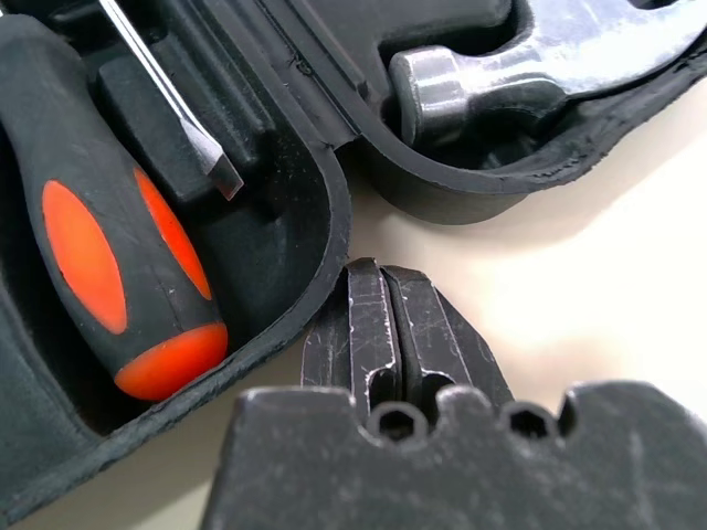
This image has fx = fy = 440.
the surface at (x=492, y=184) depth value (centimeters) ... 8.9
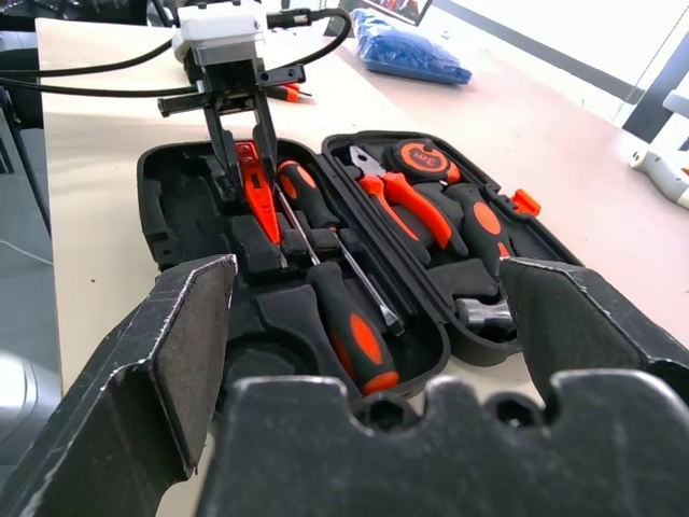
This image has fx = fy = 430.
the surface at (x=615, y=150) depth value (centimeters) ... 66.0
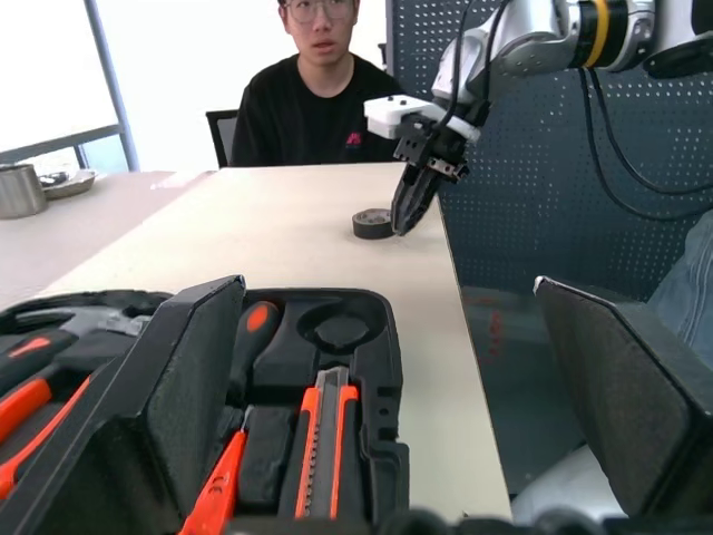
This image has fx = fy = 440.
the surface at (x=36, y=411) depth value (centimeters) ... 23.5
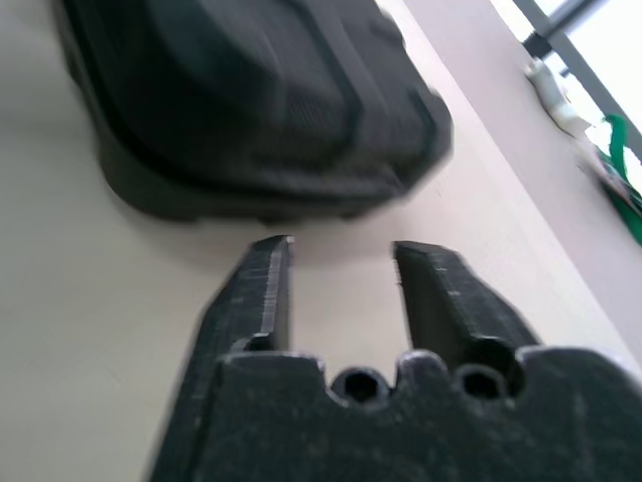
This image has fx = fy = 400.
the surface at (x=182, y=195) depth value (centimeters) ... 11.8
